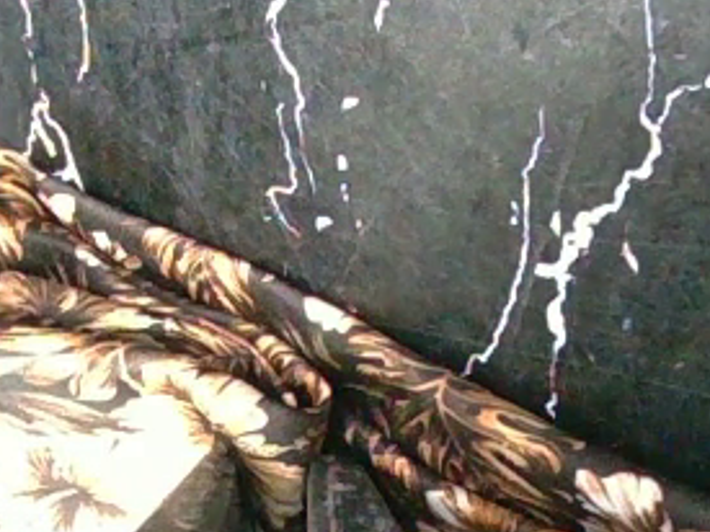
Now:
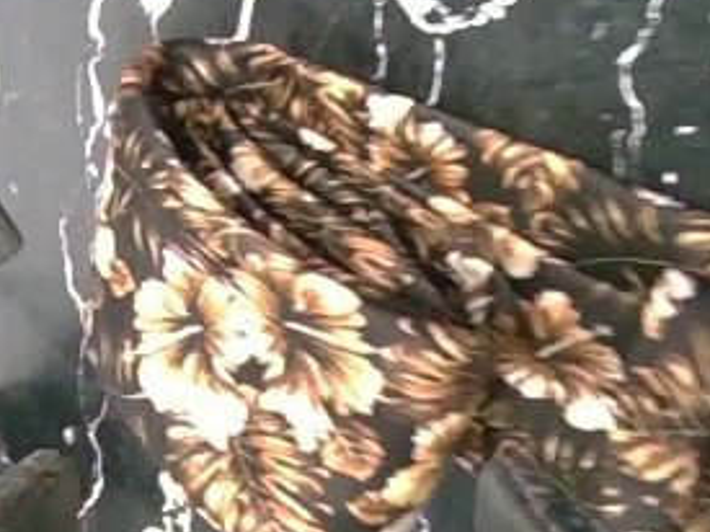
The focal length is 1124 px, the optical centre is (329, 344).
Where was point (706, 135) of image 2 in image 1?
[373, 109]
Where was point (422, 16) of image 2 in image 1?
out of view
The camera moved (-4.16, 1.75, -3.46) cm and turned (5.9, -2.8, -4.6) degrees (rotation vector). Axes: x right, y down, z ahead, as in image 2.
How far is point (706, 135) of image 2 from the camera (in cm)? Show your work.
Match in image 1: (373, 109)
Lens distortion: small
Corrected for the turn = (373, 109) rotated by (-5.9, 2.8, 4.6) degrees = (441, 233)
Parallax in x = 441 − 706 = -265 px
Pixels from centre = 441 − 329 = 112 px
Depth = (focal length × move right − pixels from centre × move ahead) / parallax = (1124 × (-4.16) − 112 × (-3.46)) / (-265) = (-4675.84 − (-387.52)) / (-265) = -4288.32 / (-265) = 16.2 cm
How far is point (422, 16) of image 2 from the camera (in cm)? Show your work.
Match in image 1: out of view, so can't triangulate
Depth ≈ 19.2 cm
